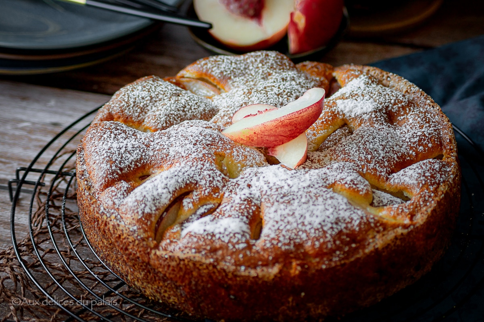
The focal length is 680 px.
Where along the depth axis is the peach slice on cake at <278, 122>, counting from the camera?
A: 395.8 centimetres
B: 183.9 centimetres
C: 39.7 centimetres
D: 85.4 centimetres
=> C: 39.7 centimetres
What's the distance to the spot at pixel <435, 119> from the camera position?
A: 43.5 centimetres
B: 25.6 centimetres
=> A: 43.5 centimetres
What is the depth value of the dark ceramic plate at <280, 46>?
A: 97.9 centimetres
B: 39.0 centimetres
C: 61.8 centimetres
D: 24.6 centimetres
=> C: 61.8 centimetres
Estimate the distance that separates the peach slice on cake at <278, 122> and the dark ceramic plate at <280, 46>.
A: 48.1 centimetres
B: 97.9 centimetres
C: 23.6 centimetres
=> C: 23.6 centimetres
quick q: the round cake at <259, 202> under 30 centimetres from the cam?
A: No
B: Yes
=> A: No
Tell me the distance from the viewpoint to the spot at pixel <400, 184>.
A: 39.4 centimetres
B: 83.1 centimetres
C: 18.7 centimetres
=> A: 39.4 centimetres
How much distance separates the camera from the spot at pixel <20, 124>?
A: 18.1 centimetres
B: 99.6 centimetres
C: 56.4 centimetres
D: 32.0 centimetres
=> C: 56.4 centimetres
